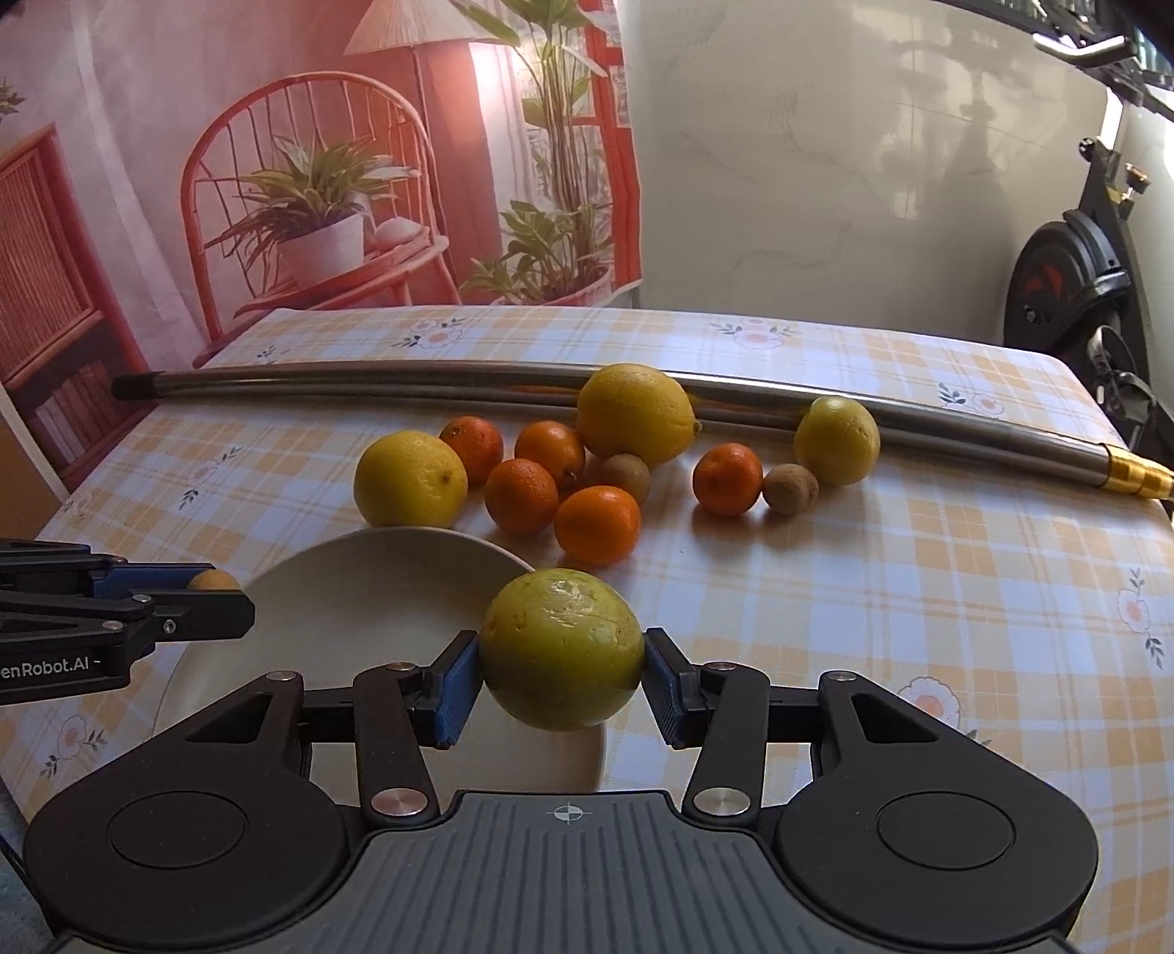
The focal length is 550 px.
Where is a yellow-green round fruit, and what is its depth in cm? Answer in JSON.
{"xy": [563, 650], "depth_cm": 11.8}
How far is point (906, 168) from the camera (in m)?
0.910
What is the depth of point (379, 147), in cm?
66.5
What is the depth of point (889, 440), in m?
0.275
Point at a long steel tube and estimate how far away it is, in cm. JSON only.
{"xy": [734, 400], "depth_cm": 29.9}
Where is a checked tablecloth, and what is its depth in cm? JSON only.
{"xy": [918, 588], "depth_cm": 21.6}
